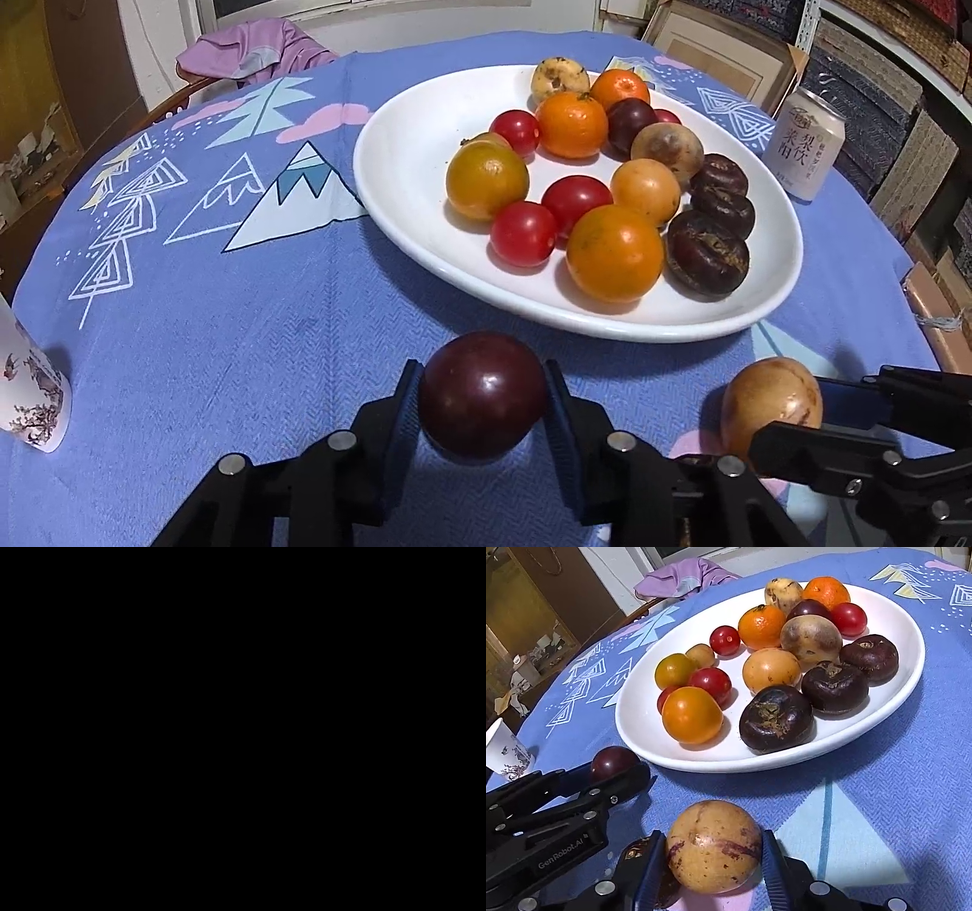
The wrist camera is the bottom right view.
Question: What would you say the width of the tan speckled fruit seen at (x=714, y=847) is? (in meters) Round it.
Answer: 0.04 m.

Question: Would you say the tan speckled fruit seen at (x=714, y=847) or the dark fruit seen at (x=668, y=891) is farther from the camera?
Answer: The dark fruit.

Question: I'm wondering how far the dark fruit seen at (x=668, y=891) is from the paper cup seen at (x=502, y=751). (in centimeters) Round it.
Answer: 31 cm.

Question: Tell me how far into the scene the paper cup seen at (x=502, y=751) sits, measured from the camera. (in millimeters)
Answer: 279 mm.

